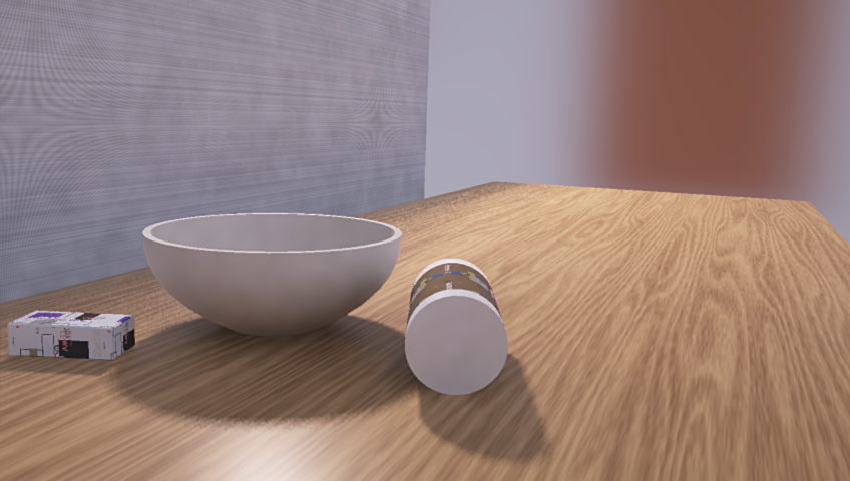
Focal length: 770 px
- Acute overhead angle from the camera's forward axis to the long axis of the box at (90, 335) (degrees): 87
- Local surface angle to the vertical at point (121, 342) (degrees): 0
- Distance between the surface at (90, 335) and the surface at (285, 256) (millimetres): 122
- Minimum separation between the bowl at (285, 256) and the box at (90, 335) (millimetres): 26
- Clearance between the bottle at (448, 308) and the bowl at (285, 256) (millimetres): 18
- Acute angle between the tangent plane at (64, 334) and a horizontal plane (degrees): 90
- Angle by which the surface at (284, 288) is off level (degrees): 66
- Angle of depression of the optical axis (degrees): 9
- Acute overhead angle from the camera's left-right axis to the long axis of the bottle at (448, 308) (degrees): 89
